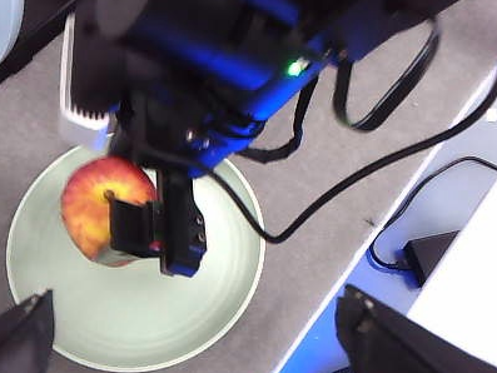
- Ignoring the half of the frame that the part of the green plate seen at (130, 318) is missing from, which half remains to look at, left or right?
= left
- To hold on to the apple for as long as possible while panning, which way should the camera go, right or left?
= left
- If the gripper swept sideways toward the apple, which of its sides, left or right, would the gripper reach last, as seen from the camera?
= left
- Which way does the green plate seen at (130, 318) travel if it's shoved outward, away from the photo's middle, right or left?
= left
